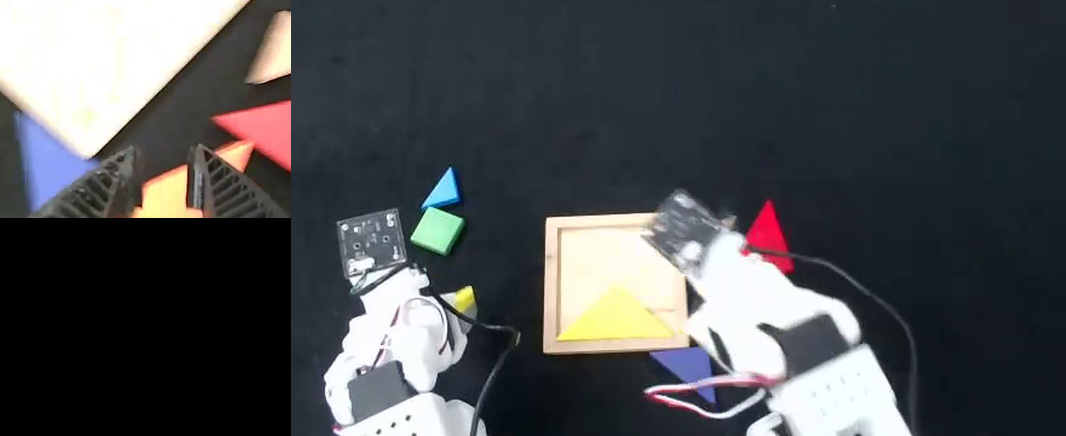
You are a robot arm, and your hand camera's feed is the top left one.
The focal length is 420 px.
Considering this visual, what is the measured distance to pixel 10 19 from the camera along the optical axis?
0.17m

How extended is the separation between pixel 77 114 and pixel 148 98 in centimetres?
3.0

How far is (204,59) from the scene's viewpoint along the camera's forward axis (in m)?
0.18

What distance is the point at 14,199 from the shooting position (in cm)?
17.2

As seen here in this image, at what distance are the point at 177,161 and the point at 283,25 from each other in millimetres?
74

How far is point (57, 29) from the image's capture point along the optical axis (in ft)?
0.56

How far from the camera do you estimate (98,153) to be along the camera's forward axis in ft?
0.57

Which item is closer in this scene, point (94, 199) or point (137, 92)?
point (94, 199)

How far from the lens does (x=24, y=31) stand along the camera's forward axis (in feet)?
0.55

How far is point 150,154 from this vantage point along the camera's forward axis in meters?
0.18

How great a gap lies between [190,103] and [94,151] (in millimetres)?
44

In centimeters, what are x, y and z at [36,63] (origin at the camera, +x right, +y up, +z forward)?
(-4.3, 1.8, 16.8)

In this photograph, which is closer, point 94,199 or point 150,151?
point 94,199

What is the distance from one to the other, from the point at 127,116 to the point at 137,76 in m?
0.02

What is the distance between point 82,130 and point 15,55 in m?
0.04

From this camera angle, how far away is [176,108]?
178mm

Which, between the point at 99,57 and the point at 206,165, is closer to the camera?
the point at 206,165

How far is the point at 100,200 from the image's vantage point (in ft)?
0.35

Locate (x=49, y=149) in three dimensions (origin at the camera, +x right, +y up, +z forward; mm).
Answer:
(-38, -16, 171)

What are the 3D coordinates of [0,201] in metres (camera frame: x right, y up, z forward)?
(-0.058, -0.037, 0.172)
